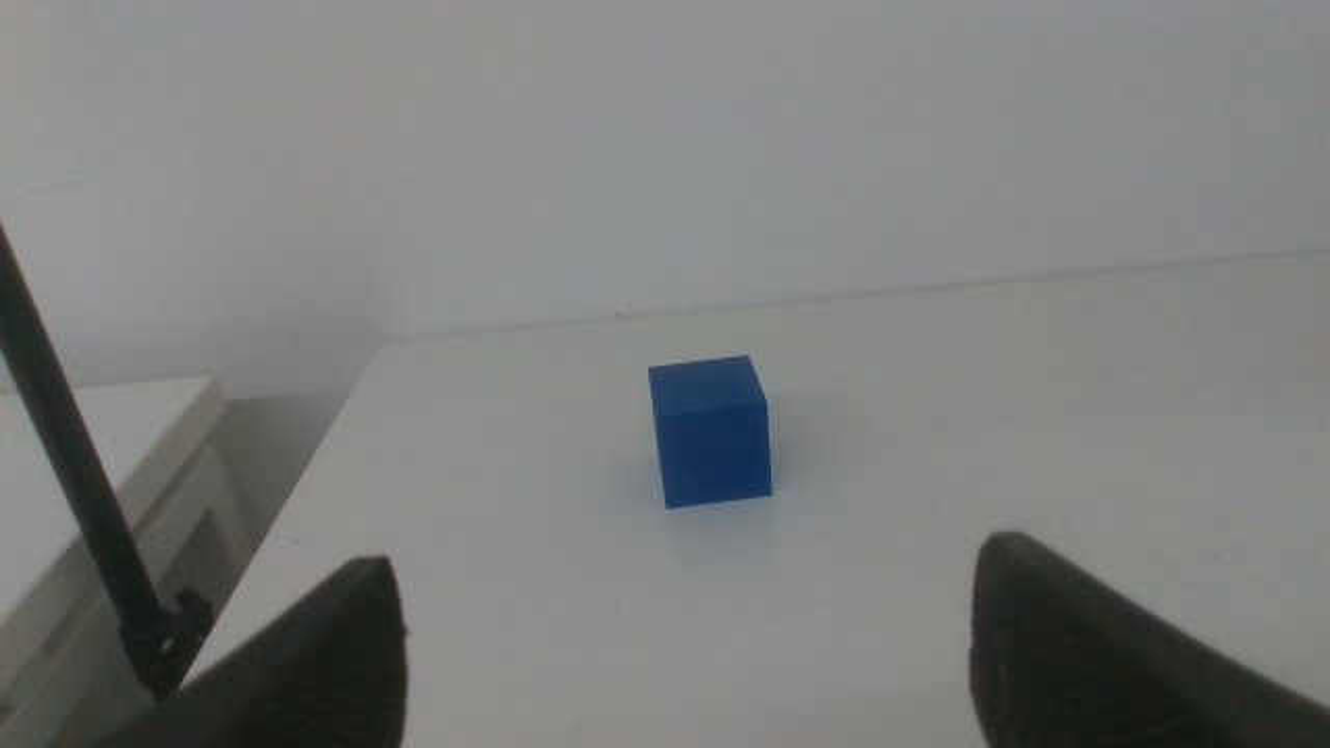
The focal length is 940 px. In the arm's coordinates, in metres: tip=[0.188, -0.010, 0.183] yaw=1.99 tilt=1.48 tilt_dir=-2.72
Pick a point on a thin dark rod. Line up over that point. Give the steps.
Thin dark rod: at (75, 478)
Spot straight below the gripper: below the image
Gap right in the image ≈ -0.268 m
Gap up in the image ≈ 0.255 m
Image right, in the arm's axes = (cos(yaw), sin(yaw)) = (cos(1.99), sin(1.99)) = (-0.407, 0.913)
Image up, in the arm's axes = (-sin(yaw), cos(yaw)) = (-0.913, -0.407)
Move = gap right * image right + gap up * image up = -0.268 * (-0.407, 0.913) + 0.255 * (-0.913, -0.407) = (-0.124, -0.348) m
Target = tip + move = (0.188, -0.010) + (-0.124, -0.348) = (0.064, -0.358) m
Distance to move = sqrt((-0.124)^2 + (-0.348)^2) = 0.369 m
Lined up before moving (within 0.02 m)? 0.369 >= 0.02, so no
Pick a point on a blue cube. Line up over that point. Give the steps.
Blue cube: at (709, 433)
Spot straight below the gripper: below the image
Gap right in the image ≈ 0.007 m
Gap up in the image ≈ 0.272 m
Image right, in the arm's axes = (cos(yaw), sin(yaw)) = (cos(1.99), sin(1.99)) = (-0.407, 0.913)
Image up, in the arm's axes = (-sin(yaw), cos(yaw)) = (-0.913, -0.407)
Move = gap right * image right + gap up * image up = 0.007 * (-0.407, 0.913) + 0.272 * (-0.913, -0.407) = (-0.251, -0.104) m
Target = tip + move = (0.188, -0.010) + (-0.251, -0.104) = (-0.063, -0.114) m
Distance to move = sqrt((-0.251)^2 + (-0.104)^2) = 0.272 m
Lined up before moving (within 0.02 m)? 0.272 >= 0.02, so no
